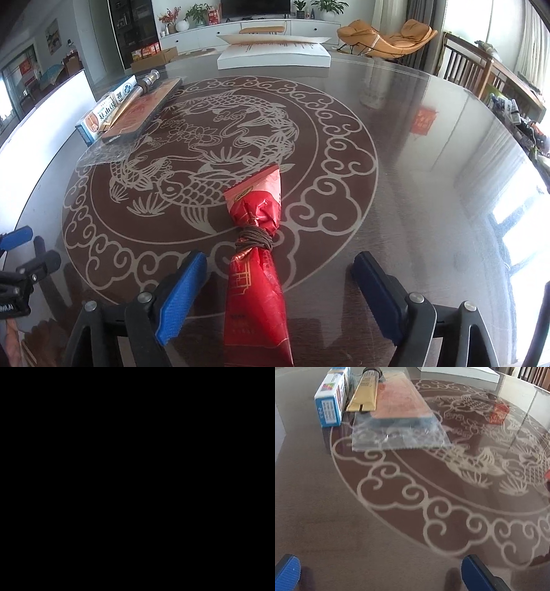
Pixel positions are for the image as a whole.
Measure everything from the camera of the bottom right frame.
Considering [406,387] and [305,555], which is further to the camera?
[406,387]

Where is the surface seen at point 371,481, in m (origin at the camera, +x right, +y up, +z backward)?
(-0.033, -0.002, -0.156)

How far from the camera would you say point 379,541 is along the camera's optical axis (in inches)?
4.88

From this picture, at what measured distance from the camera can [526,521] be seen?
15.5 cm

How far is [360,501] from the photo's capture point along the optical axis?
142mm

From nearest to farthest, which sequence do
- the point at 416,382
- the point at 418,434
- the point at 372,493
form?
the point at 372,493 < the point at 418,434 < the point at 416,382

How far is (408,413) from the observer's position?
0.211 meters

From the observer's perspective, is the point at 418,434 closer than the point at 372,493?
No

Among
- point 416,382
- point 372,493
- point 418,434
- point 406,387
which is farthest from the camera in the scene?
point 416,382

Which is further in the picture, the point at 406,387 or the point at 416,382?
the point at 416,382

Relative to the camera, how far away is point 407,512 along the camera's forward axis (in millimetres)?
142

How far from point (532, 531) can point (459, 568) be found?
0.279ft

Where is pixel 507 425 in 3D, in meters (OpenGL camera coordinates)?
(0.146, 0.082, -0.262)

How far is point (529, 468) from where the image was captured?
0.205 metres

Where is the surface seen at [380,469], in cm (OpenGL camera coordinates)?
(-2.8, 0.8, -16.6)

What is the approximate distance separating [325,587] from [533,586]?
15.8cm

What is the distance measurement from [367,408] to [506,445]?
175 millimetres

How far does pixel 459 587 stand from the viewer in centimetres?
11.1

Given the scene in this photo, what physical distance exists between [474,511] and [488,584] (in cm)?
7.9

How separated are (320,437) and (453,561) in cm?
17.3

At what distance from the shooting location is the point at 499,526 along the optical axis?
146 mm

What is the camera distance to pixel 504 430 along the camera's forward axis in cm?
25.1

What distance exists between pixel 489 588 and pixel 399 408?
0.199 m
